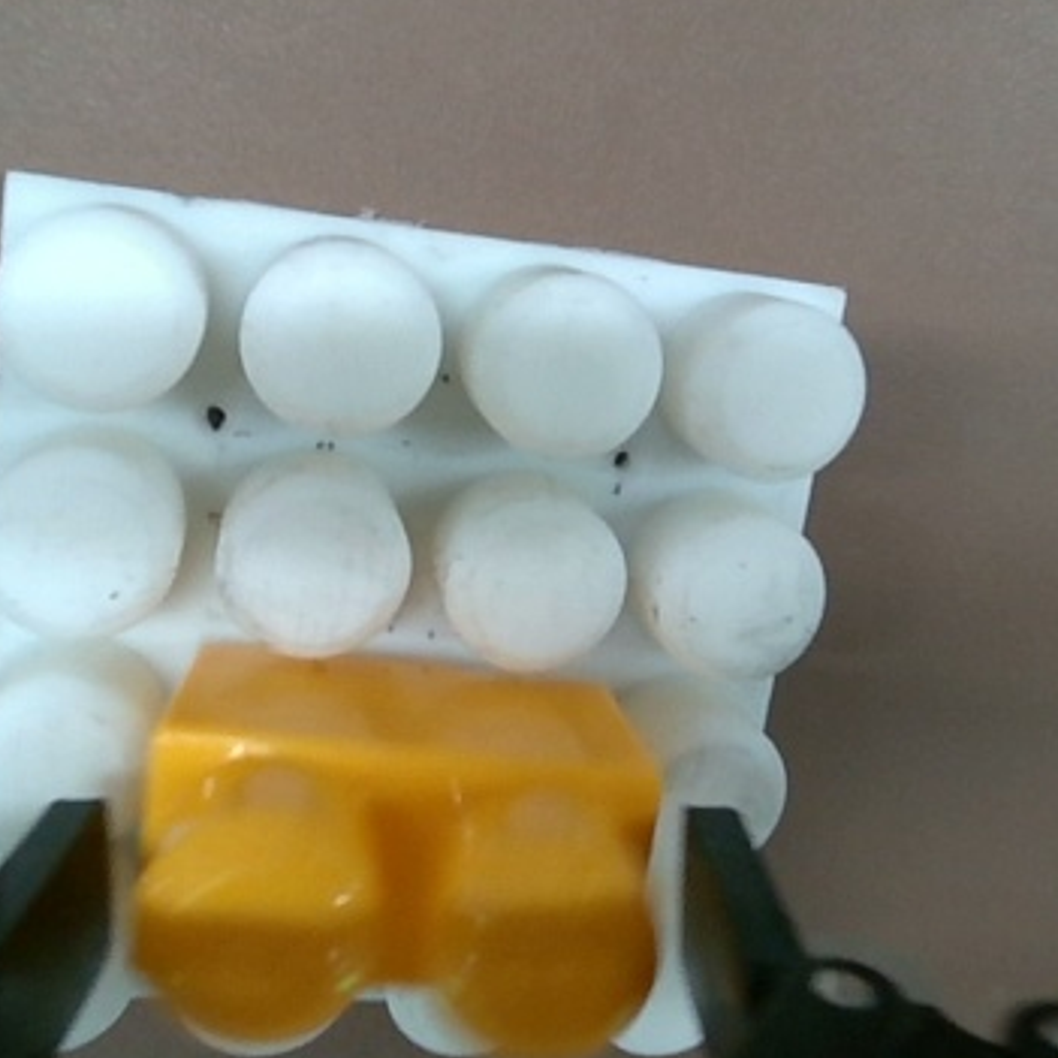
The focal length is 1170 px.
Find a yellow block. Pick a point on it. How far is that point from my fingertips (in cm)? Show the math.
Where the fingertips would meet: pixel (397, 846), depth ≈ 16.4 cm
Yellow block: pixel (363, 821), depth ≈ 14.1 cm
Forward = object depth - fingertip depth = 14.1 - 16.4 = -2.3 cm
Right of the fingertips ≈ -0.3 cm
Down from the fingertips ≈ -1.2 cm
Total distance = √(forward² + right² + down²) = √((-2.3)² + (-0.3)² + (-1.2)²) = 2.6 cm
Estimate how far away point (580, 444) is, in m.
0.167
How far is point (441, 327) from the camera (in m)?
0.171
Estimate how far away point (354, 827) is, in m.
0.138
